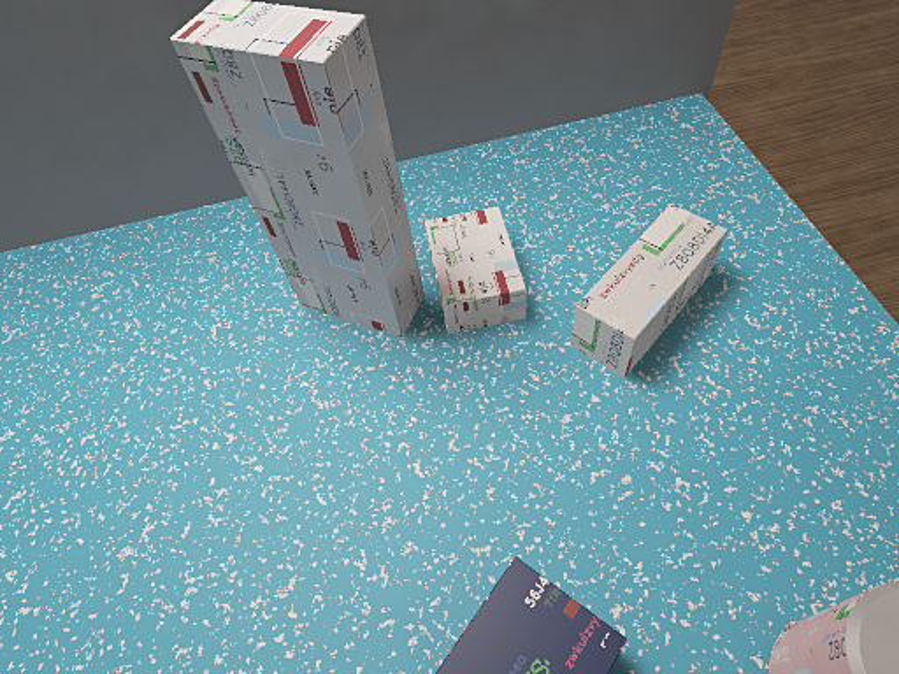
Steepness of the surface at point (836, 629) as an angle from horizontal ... 90 deg
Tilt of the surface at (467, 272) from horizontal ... 0 deg
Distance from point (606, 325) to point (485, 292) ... 104 mm
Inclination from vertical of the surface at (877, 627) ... 90 deg
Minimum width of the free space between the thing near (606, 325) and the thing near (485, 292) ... 47 mm
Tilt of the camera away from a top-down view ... 35 deg
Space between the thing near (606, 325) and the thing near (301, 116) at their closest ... 142 mm
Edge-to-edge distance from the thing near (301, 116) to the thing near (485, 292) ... 13 mm
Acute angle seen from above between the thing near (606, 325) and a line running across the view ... 48 deg
